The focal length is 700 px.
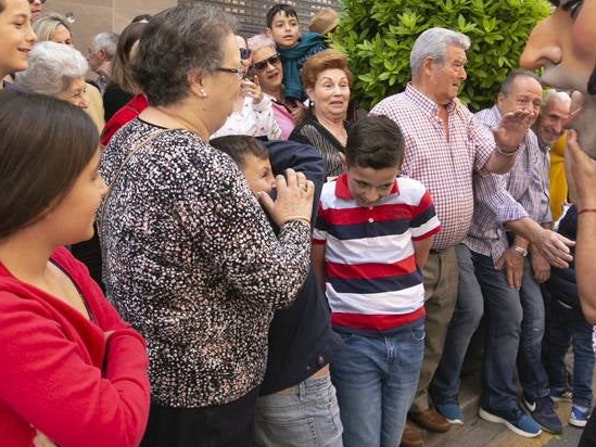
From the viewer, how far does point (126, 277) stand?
1846 millimetres

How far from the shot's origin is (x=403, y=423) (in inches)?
113

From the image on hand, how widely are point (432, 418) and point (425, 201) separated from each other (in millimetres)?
1505

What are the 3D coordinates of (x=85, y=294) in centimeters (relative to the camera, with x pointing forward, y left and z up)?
(164, 50, -16)

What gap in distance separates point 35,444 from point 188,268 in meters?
0.58

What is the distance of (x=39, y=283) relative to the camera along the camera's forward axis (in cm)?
144

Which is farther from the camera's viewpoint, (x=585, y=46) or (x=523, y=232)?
(x=523, y=232)

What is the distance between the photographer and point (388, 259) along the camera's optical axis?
275cm

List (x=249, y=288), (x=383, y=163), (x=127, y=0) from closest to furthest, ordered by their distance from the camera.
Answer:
(x=249, y=288)
(x=383, y=163)
(x=127, y=0)

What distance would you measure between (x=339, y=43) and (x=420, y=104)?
153 cm

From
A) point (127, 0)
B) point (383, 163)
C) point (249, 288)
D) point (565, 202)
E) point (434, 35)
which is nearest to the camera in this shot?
point (249, 288)

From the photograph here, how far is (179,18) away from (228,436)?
1157 millimetres

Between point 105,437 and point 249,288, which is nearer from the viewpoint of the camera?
point 105,437

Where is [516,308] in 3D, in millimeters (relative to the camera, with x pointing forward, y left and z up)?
(3941, -1190, -457)

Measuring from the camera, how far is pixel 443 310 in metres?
3.57

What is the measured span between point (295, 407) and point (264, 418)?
107 mm

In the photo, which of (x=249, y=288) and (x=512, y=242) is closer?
(x=249, y=288)

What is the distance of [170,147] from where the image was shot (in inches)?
68.7

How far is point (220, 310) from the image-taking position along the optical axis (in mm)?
1884

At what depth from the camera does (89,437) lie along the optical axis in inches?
51.8

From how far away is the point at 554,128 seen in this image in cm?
437

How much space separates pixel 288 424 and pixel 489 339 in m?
2.18

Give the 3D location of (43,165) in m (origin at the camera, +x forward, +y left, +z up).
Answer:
(1.34, 0.49, 0.11)
